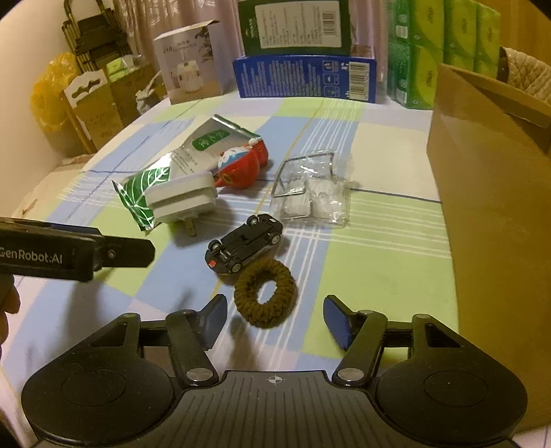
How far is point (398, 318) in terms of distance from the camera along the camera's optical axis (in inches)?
6.43

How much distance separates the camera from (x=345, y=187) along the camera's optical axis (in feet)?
0.850

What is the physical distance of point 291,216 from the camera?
0.235 meters

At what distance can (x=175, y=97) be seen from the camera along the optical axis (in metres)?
0.522

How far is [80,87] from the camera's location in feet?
3.148

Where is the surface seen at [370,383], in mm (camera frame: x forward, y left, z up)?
(55, -24, -37)

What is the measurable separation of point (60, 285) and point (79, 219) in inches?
4.59

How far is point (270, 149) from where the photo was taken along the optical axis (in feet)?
1.086

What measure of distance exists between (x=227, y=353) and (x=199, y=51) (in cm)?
57.1

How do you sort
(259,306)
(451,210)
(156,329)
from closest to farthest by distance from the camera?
(156,329) → (259,306) → (451,210)

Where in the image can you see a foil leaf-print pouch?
[162, 179]

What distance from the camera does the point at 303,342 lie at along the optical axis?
0.162 m

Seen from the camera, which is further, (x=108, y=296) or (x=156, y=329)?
(x=108, y=296)

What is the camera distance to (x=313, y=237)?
0.732 feet

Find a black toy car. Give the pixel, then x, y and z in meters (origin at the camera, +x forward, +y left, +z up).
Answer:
(245, 243), at (0.201, 0.022, -0.003)

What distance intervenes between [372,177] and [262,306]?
0.633 feet

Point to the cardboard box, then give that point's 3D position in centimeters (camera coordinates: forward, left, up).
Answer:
(489,193), at (12.1, -13.9, 2.9)

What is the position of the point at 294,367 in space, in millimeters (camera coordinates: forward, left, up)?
(152, -14, -83)

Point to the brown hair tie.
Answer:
(264,292)

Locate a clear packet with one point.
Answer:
[313, 193]

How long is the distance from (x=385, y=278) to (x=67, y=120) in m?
1.658

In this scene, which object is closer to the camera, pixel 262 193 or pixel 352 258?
pixel 352 258

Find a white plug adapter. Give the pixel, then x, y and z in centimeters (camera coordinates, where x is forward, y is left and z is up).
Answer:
[181, 202], at (20.8, 7.8, 3.1)
